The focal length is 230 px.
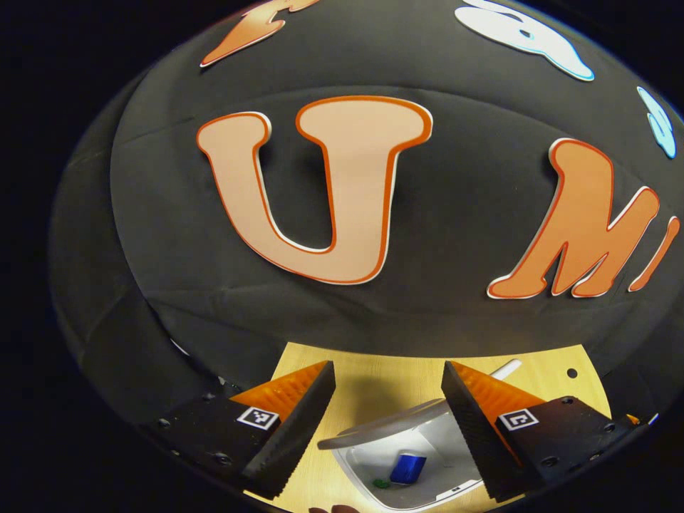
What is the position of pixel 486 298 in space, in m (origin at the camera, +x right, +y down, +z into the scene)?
(0.252, 0.085, 0.339)

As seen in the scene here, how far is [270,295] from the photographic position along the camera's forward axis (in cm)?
45.9

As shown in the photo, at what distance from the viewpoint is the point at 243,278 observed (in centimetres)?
42.9

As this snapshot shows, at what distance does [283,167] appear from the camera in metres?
0.26

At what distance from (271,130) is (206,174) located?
0.473ft

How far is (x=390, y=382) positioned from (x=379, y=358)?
95mm

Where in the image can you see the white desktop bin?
(365, 479)

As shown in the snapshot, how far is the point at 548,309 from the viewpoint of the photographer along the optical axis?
331mm

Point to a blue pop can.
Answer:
(407, 467)

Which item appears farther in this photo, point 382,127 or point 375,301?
point 375,301

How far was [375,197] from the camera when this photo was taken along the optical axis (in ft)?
0.81

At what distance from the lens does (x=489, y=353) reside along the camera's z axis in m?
0.51

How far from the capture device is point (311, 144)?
235 millimetres

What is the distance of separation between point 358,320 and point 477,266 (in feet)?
0.92

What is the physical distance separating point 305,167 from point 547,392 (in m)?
0.94

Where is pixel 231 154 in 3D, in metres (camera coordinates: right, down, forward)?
(-0.159, -0.157, 0.261)

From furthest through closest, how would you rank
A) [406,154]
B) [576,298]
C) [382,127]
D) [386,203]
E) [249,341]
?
1. [249,341]
2. [576,298]
3. [386,203]
4. [406,154]
5. [382,127]

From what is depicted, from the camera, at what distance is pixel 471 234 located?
0.26m

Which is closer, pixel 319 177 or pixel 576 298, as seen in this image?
pixel 319 177
